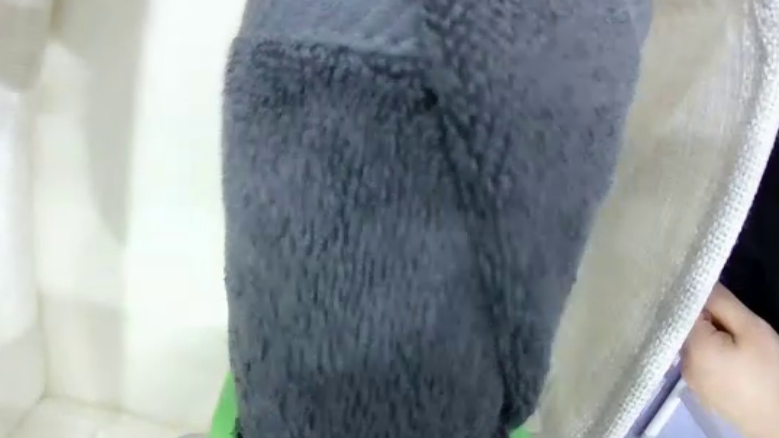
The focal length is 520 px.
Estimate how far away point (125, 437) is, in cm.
23.7
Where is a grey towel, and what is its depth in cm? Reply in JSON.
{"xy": [434, 73], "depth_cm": 6.8}
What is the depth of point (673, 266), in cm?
11.1
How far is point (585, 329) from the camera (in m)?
0.145
